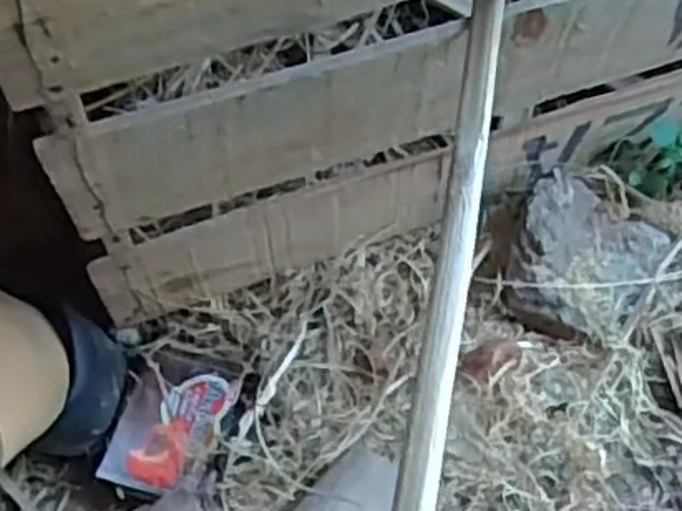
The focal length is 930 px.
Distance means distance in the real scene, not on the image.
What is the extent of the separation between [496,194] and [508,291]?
0.073 metres

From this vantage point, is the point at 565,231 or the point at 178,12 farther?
the point at 565,231

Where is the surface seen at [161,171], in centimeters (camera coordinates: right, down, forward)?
(-8.9, -4.2, 46.3)

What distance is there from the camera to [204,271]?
0.587 m

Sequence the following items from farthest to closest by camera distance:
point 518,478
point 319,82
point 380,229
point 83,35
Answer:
point 380,229, point 518,478, point 319,82, point 83,35

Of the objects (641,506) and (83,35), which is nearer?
(83,35)

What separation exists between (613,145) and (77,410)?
0.382 metres

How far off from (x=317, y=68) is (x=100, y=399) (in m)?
0.247

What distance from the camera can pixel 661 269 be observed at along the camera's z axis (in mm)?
610

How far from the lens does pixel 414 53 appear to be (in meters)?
0.451

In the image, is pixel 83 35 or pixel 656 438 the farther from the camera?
pixel 656 438

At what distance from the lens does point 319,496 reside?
52.2 cm

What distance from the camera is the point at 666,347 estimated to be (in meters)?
0.595

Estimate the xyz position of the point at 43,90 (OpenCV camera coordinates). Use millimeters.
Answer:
(-120, -67, 377)

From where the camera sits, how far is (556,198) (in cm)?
58.9

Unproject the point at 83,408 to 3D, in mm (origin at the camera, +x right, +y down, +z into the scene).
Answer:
(-150, 89, 544)

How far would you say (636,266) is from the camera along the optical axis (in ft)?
1.985

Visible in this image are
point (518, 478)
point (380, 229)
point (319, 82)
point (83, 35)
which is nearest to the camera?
point (83, 35)

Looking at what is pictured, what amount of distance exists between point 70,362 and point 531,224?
29.1 cm

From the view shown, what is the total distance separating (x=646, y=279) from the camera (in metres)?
0.602

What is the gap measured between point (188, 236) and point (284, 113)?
0.121 m

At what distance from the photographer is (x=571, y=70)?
1.682 feet

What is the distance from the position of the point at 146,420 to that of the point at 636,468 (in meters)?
0.301
